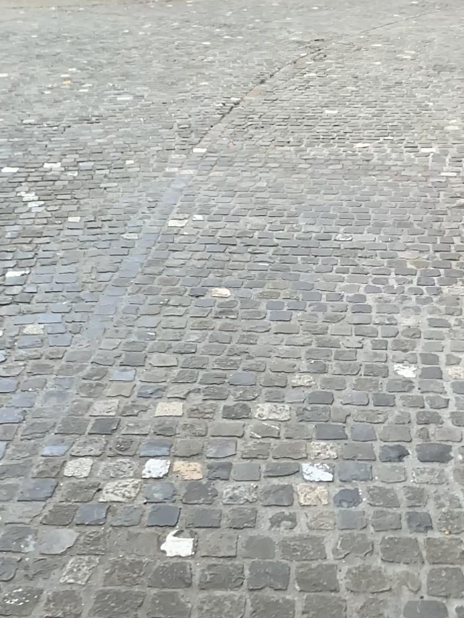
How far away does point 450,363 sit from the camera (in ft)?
9.71

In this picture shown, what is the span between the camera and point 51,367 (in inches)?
120

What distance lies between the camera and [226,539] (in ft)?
7.05

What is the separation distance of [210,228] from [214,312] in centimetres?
102

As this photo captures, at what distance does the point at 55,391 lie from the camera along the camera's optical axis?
9.48ft

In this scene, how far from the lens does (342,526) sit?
2.18m

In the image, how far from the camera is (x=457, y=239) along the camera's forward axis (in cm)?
407

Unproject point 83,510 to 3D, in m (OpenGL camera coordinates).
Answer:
(-0.40, -0.54, -2.28)

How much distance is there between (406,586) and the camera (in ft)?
6.41

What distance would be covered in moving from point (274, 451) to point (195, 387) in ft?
1.54

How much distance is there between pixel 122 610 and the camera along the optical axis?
1925 mm

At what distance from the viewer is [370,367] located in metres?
2.97

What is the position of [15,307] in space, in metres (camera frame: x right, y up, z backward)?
(-0.90, 0.00, -3.56)

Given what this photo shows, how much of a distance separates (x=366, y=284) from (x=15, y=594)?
214 cm

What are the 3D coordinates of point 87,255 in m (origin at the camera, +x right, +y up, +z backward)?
(-0.69, 0.25, -4.08)
